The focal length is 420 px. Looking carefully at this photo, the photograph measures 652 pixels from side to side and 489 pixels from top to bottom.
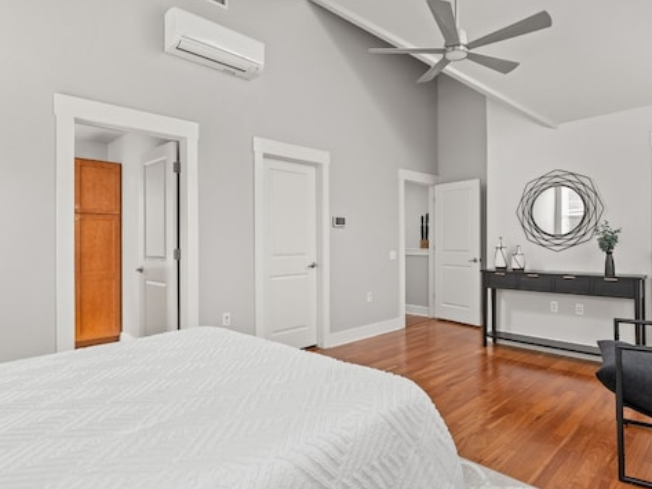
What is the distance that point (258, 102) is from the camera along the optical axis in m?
4.00

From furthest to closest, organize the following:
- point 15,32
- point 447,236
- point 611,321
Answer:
point 447,236, point 611,321, point 15,32

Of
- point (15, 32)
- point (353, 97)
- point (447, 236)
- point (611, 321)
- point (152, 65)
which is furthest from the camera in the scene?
point (447, 236)

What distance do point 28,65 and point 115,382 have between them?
7.77 feet

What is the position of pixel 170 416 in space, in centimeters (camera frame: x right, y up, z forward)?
(-42, -47, 119)

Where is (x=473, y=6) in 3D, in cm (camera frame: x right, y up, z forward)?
(118, 190, 327)

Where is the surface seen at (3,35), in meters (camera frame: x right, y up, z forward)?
(-1.95, 1.28, 2.73)

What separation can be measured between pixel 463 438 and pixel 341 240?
2702mm

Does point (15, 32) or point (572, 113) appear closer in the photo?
point (15, 32)

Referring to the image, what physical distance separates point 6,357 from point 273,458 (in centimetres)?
259

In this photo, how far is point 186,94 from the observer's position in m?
3.53

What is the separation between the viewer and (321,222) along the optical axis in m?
4.59

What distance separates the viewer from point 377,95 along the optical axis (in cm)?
521

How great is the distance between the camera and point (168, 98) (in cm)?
343

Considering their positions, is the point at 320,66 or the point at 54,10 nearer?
the point at 54,10

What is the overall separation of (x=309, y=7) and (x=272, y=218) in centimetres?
224

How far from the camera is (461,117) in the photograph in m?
5.82

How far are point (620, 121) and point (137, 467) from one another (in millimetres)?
4711

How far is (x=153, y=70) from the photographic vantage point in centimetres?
333

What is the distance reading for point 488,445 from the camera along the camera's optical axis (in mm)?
2361

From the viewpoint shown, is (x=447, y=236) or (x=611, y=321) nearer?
(x=611, y=321)

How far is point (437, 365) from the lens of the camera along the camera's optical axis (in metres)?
3.88

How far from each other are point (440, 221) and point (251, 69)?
11.3 ft
